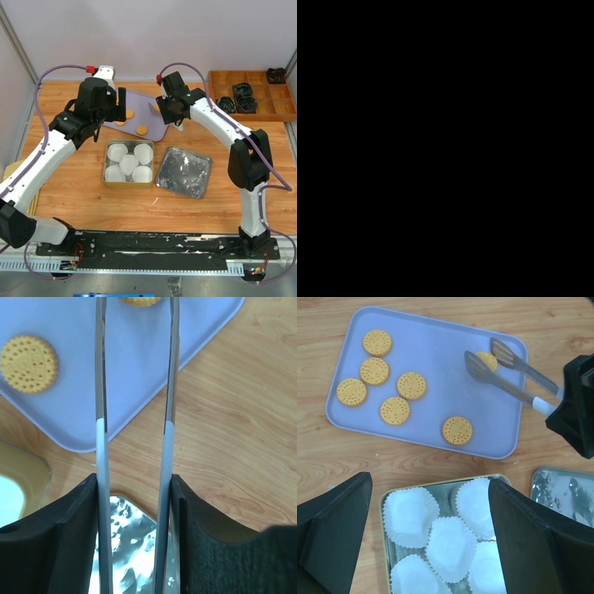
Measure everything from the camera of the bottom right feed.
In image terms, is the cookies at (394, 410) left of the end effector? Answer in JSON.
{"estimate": true}
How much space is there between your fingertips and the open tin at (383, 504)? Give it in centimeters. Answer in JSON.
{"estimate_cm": 25.0}
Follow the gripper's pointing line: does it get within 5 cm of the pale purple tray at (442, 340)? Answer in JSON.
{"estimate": false}
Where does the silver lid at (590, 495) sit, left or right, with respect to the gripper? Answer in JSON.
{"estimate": "right"}
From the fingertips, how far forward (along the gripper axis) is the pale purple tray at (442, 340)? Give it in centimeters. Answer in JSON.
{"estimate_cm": 35.8}
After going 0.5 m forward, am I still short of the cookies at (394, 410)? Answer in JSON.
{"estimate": false}
